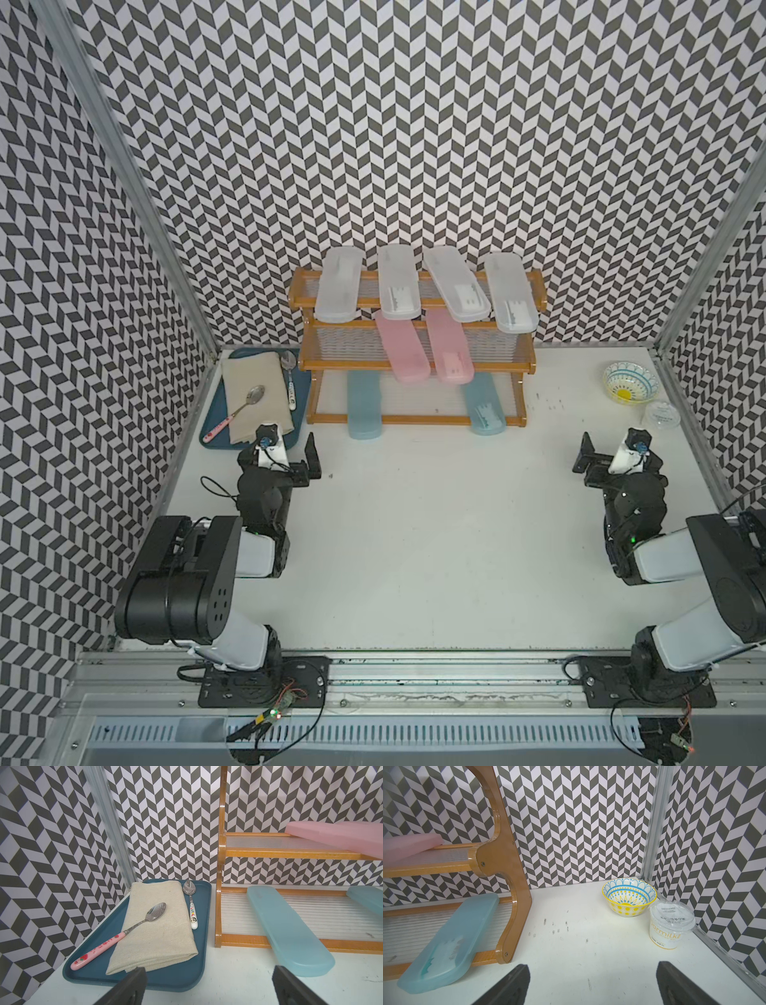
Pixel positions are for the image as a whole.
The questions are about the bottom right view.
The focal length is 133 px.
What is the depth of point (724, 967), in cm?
22.4
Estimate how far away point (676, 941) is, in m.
0.229
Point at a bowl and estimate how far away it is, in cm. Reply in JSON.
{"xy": [630, 896], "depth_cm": 36.3}
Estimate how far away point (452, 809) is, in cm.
35.0
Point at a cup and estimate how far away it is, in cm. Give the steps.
Pixel: (671, 925)
Endpoints: (651, 939), (684, 904)
Apparent size = sqrt((684 - 651)^2 + (939 - 904)^2) = 48 px
Physical size: about 8.7 cm
Distance = focal length * physical size / apparent size = 133 * 8.7 / 48 = 24.1 cm
